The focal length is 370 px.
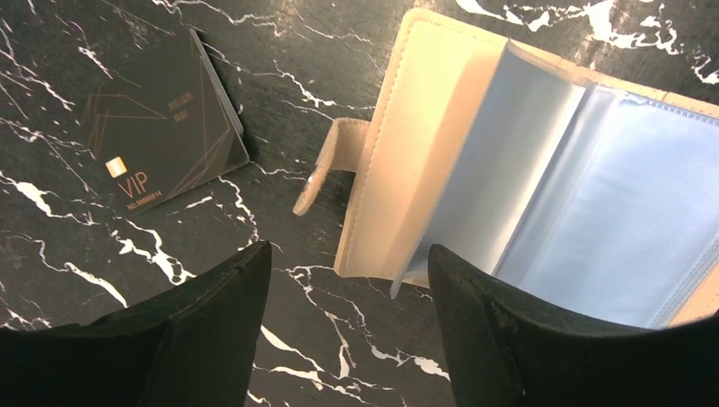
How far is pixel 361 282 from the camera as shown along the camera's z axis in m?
0.188

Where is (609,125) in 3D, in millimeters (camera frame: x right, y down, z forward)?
(95, -30, 135)

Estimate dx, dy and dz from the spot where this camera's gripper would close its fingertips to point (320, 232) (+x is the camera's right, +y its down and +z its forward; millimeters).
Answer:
(-14, -5, 36)

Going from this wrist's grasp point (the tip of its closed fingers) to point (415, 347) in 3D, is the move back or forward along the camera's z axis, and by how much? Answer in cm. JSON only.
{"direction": "forward", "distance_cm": 4.1}

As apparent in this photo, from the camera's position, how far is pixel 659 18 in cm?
13.1

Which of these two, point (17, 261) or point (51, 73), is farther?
point (17, 261)

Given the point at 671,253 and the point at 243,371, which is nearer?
the point at 243,371

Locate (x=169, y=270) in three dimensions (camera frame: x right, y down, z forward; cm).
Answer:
(-10.9, 3.8, 21.6)

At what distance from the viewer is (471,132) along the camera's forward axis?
5.18 inches

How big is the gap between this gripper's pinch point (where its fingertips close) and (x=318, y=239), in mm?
40

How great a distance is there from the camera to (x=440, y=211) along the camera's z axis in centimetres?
14.2

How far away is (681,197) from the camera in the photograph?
5.27 inches

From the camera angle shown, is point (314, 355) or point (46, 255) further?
point (46, 255)

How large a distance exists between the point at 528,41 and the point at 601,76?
0.030 meters

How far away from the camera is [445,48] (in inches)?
5.14

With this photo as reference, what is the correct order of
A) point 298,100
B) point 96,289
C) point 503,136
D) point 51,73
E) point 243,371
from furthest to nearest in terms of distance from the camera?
point 96,289 > point 51,73 > point 298,100 > point 503,136 > point 243,371

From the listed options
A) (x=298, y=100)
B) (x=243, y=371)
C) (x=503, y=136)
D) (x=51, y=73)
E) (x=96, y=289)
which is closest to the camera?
(x=243, y=371)

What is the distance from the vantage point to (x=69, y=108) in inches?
7.94

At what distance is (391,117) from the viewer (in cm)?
14.2

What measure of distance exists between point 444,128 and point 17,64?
0.773 feet

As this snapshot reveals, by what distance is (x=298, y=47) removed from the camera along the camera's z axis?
16.3 centimetres

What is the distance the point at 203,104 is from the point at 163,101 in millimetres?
23

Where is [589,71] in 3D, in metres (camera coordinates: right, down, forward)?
(0.090, -0.051, 0.138)

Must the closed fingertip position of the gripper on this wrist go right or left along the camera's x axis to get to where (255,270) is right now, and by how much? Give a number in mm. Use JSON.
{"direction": "left", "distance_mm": 32}

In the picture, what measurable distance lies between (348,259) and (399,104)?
71 mm

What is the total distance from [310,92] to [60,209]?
0.586ft

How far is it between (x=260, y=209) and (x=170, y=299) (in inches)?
4.15
